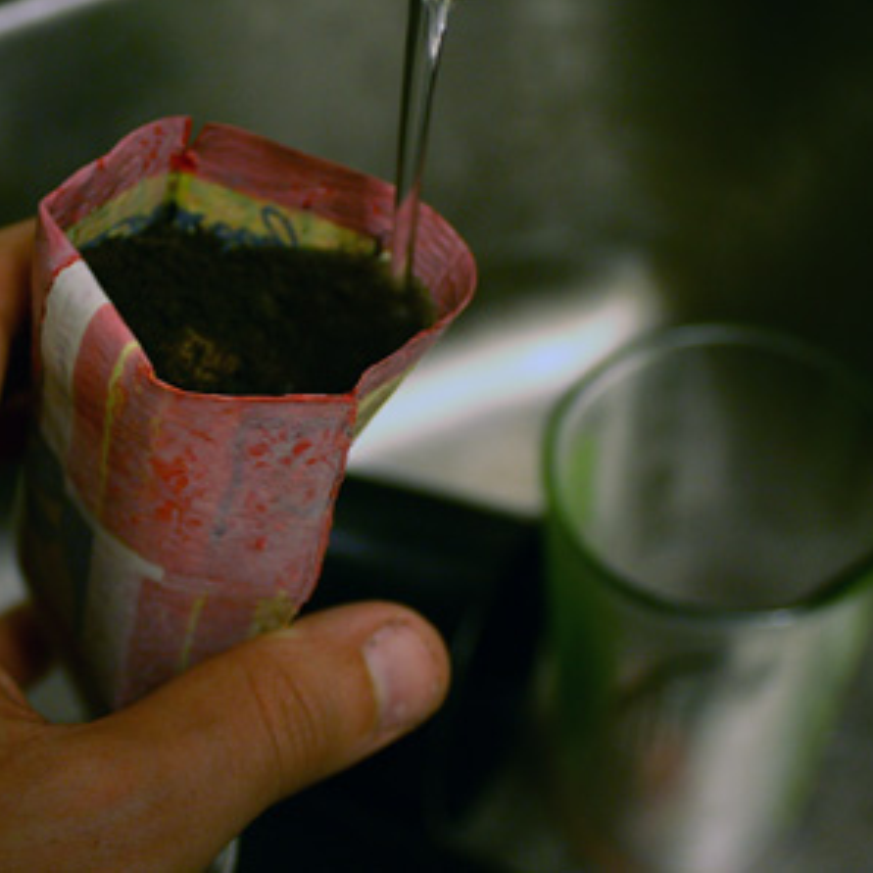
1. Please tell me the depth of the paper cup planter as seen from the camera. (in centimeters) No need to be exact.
approximately 29 cm
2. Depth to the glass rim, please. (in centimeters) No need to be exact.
approximately 44 cm
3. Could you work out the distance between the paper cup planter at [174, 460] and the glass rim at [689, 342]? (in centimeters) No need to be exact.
approximately 17 cm
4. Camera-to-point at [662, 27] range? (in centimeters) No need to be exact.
approximately 48 cm
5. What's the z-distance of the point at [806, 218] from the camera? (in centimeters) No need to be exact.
approximately 49 cm
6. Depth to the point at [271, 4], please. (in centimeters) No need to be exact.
approximately 45 cm
